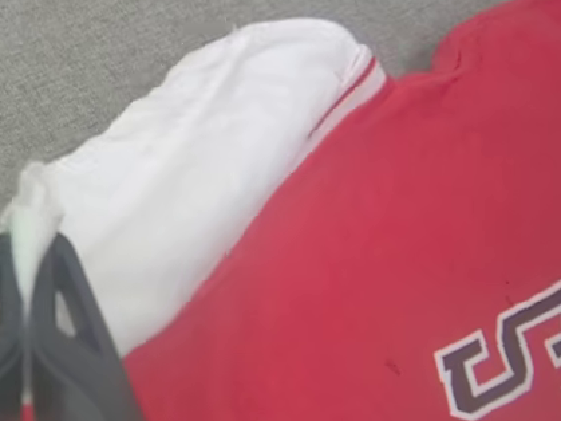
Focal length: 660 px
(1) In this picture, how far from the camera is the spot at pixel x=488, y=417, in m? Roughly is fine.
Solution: 0.23
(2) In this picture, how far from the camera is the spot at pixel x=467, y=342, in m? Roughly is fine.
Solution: 0.24
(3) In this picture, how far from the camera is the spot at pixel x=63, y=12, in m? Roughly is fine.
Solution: 0.24
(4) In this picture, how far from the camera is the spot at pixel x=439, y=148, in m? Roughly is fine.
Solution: 0.27
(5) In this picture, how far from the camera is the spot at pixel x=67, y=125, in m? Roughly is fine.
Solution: 0.22
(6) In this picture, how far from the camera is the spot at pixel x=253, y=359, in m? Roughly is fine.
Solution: 0.21
